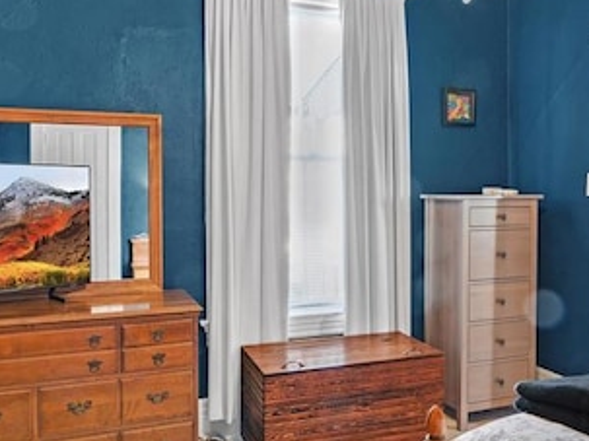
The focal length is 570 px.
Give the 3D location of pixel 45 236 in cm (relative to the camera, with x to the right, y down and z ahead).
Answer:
(-114, 7, 268)

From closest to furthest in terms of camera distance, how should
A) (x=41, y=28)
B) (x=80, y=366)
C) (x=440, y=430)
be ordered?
(x=440, y=430) → (x=80, y=366) → (x=41, y=28)

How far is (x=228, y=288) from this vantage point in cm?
307

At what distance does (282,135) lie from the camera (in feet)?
10.3

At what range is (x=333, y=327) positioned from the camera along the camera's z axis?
132 inches

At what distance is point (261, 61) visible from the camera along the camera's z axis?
122 inches

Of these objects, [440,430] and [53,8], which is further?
[53,8]

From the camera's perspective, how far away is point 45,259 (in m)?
2.68

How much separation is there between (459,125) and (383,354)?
63.4 inches

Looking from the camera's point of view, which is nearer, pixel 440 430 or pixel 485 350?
pixel 440 430

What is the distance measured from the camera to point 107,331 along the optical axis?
244 cm

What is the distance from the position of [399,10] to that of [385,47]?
25cm

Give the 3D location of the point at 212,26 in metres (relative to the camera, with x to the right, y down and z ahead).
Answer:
(-0.43, -1.03, 3.02)

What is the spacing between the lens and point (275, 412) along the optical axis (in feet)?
8.80

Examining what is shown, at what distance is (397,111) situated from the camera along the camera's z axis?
335 cm

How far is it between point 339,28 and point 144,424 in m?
2.34

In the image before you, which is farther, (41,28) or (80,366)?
(41,28)

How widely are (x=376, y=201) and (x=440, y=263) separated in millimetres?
551

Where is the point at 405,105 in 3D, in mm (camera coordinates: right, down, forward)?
(657, -680, 3363)

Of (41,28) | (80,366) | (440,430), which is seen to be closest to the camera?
(440,430)

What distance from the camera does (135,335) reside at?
2.48 meters

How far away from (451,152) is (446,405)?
60.8 inches

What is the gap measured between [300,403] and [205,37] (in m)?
1.93
